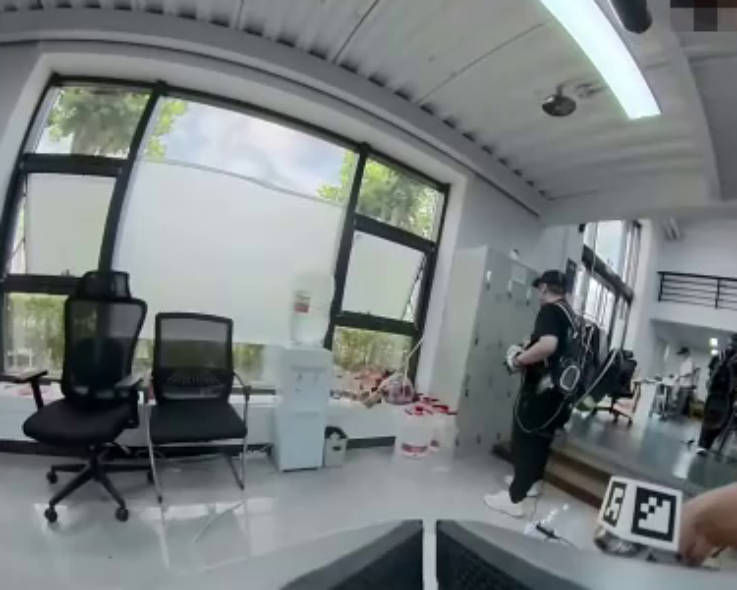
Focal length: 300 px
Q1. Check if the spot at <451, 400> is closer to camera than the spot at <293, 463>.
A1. no

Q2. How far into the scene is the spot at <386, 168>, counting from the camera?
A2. ~2.79 meters

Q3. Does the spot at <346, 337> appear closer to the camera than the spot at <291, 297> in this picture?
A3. no

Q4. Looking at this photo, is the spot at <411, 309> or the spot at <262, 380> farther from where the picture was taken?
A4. the spot at <411, 309>

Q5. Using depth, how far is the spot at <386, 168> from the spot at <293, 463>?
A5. ~2.59 meters

